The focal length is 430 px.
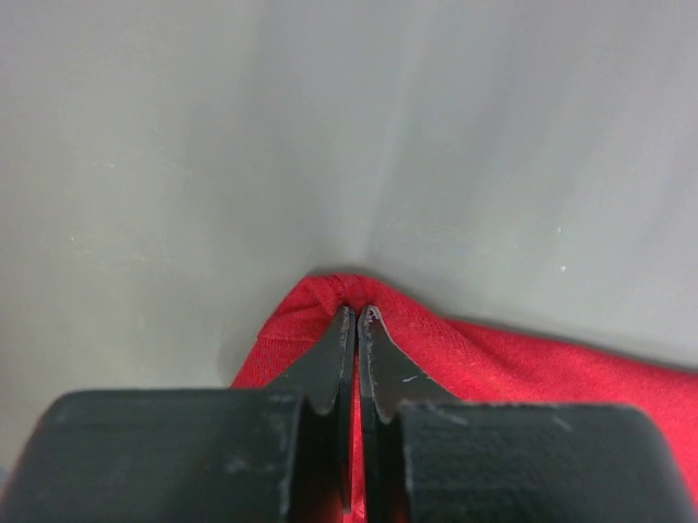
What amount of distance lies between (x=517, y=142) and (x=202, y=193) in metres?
0.100

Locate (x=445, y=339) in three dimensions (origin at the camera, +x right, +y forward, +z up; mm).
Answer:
(32, 152, -27)

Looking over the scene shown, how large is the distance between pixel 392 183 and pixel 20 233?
115 mm

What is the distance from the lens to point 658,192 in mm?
148

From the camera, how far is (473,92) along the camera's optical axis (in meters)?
0.128

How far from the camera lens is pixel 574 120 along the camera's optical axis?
0.444ft

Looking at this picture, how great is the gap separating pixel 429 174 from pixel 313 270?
0.049m

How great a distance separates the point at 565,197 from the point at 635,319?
6.4 centimetres

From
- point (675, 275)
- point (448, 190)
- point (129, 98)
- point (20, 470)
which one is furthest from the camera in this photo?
point (675, 275)

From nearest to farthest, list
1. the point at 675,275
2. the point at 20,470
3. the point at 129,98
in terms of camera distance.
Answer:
the point at 20,470 → the point at 129,98 → the point at 675,275

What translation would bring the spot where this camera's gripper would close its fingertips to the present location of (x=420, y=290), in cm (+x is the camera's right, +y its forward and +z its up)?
(2.2, 0.2, 0.9)

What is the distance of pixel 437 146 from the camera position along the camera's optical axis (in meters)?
0.133

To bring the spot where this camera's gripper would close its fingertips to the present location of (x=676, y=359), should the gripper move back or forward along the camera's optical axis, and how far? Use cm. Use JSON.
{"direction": "forward", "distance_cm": 2.8}

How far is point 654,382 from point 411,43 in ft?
0.538

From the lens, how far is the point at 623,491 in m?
0.029

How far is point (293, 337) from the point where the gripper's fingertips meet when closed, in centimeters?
2.3

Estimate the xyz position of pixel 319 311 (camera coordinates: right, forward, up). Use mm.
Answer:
(-12, 145, -17)

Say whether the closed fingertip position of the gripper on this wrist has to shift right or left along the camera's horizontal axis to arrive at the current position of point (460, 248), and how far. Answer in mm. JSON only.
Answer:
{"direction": "right", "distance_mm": 36}

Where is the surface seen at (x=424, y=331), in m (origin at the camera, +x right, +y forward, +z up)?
(0.025, 0.150, -0.025)

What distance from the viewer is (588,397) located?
16.6cm

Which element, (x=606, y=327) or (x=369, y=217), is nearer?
(x=369, y=217)

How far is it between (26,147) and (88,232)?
0.028 m

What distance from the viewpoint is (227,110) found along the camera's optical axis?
0.400ft

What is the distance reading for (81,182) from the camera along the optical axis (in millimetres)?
125

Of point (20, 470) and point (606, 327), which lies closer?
point (20, 470)

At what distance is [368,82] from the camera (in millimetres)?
124
